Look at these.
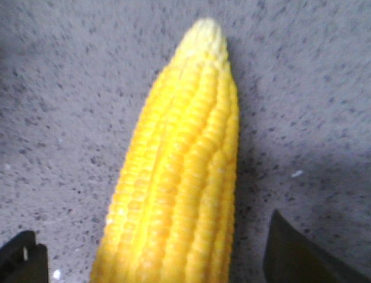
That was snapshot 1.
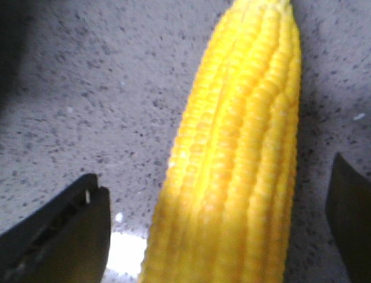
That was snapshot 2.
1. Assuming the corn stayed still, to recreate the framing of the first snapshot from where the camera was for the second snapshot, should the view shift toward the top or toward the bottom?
toward the top
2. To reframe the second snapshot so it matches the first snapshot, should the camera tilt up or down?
up
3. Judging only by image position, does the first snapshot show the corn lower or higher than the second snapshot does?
lower
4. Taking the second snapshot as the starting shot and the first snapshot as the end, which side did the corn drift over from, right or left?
right
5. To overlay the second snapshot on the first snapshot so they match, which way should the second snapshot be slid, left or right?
left
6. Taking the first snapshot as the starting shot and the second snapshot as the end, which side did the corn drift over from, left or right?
left
